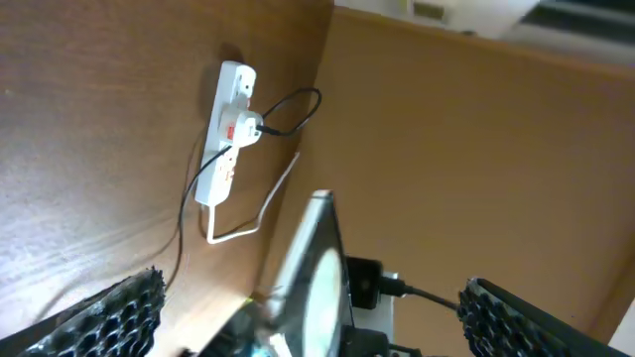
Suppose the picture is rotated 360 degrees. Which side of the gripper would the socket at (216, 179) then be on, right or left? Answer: Left
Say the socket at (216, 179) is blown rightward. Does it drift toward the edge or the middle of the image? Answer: The middle
